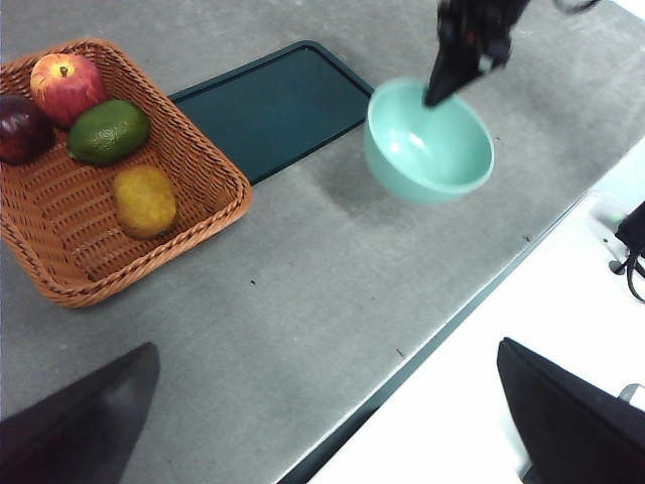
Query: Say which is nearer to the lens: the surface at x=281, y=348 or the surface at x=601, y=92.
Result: The nearer to the camera, of the surface at x=281, y=348 and the surface at x=601, y=92, is the surface at x=281, y=348.
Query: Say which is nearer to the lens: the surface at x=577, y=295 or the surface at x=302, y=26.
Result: The nearer to the camera, of the surface at x=577, y=295 and the surface at x=302, y=26, is the surface at x=577, y=295.
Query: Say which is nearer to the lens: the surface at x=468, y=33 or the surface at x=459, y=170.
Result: The nearer to the camera, of the surface at x=468, y=33 and the surface at x=459, y=170, is the surface at x=468, y=33.
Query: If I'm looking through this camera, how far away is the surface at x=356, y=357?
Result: The distance from the camera to the surface at x=356, y=357 is 16.8 in.
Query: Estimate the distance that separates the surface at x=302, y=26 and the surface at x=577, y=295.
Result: The segment joining the surface at x=302, y=26 and the surface at x=577, y=295 has a length of 20.7 in.
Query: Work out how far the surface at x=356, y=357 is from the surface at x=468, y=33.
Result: The surface at x=468, y=33 lies at a distance from the surface at x=356, y=357 of about 12.0 in.
